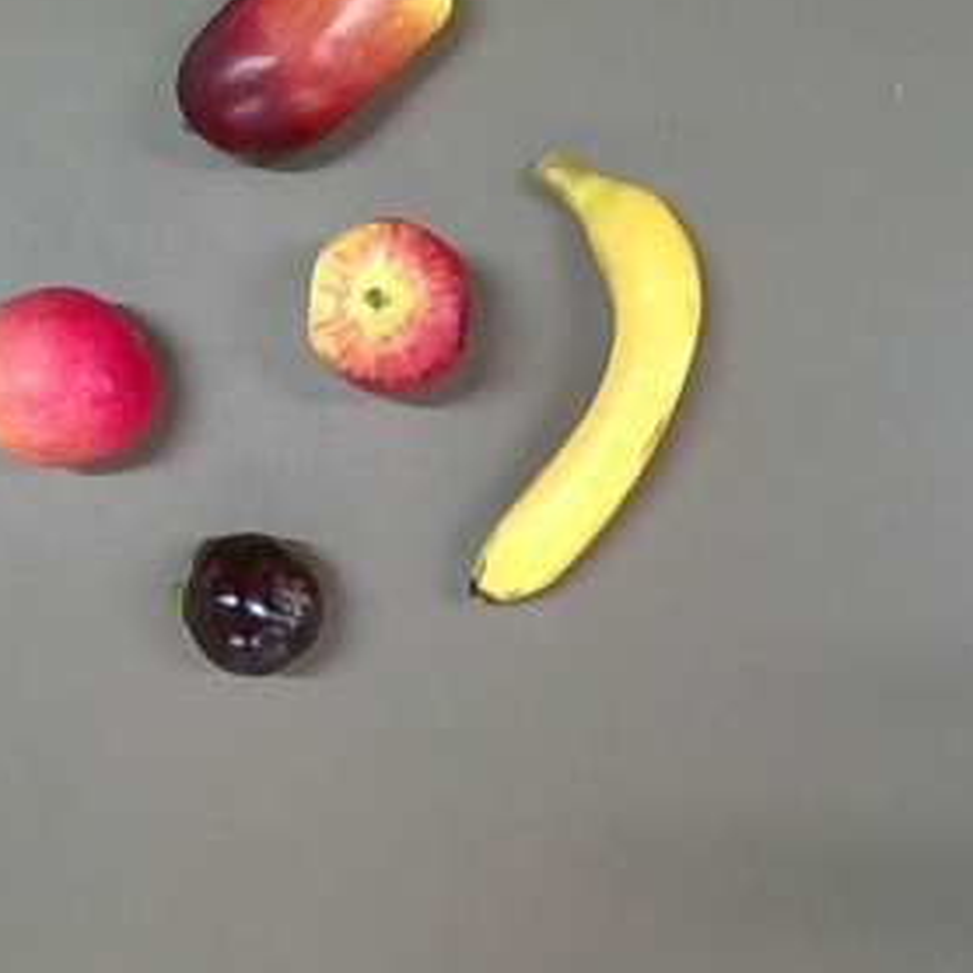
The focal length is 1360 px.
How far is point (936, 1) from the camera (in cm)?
56.9
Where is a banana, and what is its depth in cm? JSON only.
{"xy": [635, 239], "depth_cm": 55.7}
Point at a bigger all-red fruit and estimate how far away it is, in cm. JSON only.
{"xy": [54, 372], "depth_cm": 54.6}
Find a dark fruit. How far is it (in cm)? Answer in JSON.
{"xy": [246, 600], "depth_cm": 56.5}
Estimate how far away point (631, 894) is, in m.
0.616
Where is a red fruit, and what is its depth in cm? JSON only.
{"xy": [386, 302], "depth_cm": 53.4}
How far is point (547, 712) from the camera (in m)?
0.611
